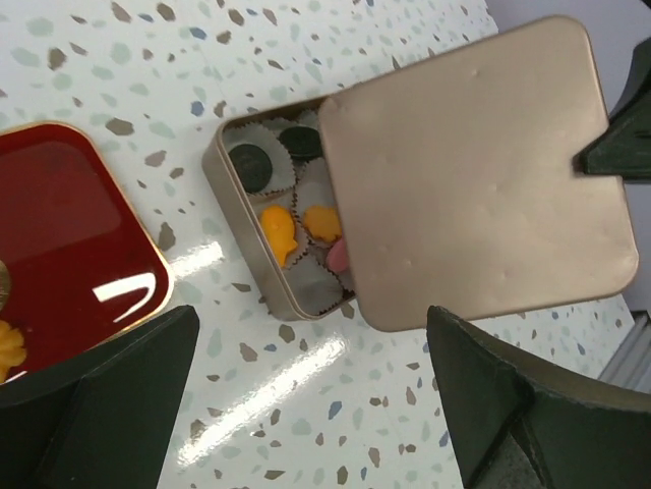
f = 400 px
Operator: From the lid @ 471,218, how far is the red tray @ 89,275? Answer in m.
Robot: 0.287 metres
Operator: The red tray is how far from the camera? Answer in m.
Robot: 0.304 metres
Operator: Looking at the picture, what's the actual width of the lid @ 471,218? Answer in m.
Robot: 0.154 metres
